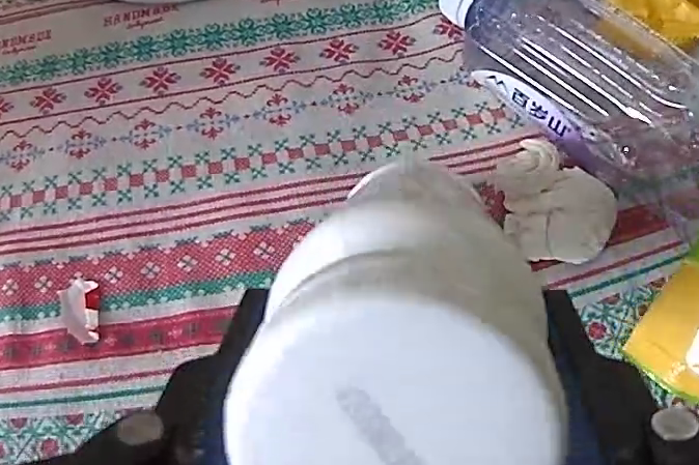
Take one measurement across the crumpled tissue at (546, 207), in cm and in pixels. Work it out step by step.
Actual size ≈ 5.0 cm
Edges: (495, 168), (602, 249)
Apparent size = √((602 − 495)² + (249 − 168)²) = 134 px
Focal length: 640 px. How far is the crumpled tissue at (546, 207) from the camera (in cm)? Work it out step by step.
Distance = focal length × actual size ÷ apparent size = 640 × 5.0 ÷ 134 = 23.9 cm
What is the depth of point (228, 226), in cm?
23.5
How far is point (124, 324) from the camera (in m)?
0.207
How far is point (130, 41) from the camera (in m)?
0.295
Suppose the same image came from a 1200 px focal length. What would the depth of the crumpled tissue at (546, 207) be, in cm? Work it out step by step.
Distance = focal length × actual size ÷ apparent size = 1200 × 5.0 ÷ 134 = 44.8 cm
